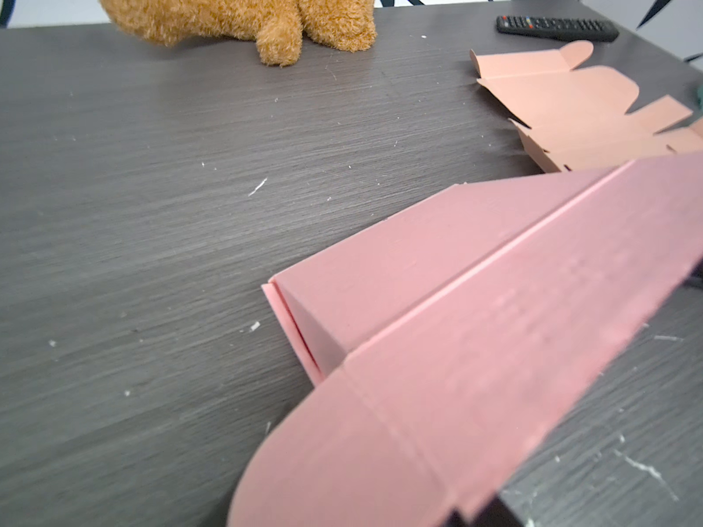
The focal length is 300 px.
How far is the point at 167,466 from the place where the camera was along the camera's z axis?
6.03 inches

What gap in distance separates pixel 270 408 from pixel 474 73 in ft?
1.397

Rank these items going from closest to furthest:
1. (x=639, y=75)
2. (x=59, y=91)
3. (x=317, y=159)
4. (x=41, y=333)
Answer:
1. (x=41, y=333)
2. (x=317, y=159)
3. (x=59, y=91)
4. (x=639, y=75)

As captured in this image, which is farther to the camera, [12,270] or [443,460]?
[12,270]

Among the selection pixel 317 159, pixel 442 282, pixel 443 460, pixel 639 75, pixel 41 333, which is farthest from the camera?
pixel 639 75

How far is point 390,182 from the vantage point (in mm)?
264

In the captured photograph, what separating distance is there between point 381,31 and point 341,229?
1.152 feet

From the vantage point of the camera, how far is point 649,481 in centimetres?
16.1

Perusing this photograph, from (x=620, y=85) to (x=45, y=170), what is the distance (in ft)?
2.031

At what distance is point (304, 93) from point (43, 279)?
273 mm

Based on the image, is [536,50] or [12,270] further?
[536,50]

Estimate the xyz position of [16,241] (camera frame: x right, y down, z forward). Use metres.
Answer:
(-0.235, -0.015, 0.212)

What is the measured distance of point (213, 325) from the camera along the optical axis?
19.0 centimetres

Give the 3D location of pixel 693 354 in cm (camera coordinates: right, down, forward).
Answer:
(23.3, 5.8, 19.8)

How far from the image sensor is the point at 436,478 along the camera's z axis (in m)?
0.047

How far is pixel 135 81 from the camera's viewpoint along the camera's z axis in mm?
316

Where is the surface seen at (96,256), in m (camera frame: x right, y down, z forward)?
(-0.178, -0.005, 0.209)

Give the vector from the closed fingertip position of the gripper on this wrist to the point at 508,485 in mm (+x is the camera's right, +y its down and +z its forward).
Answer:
(81, 61, 61)

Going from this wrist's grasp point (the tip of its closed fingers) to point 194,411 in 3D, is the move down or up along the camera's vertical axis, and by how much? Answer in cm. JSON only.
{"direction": "down", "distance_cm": 2.8}

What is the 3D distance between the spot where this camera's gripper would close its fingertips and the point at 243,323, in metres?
0.119

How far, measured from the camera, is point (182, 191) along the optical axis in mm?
243

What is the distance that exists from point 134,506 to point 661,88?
67.5 cm

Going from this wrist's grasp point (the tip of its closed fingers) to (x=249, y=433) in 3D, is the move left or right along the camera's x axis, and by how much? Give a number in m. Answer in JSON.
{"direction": "left", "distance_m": 0.055}

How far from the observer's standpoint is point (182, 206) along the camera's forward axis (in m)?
0.236

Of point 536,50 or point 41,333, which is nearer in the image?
point 41,333

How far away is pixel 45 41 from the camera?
0.345 meters

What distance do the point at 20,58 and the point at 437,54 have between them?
49.2cm
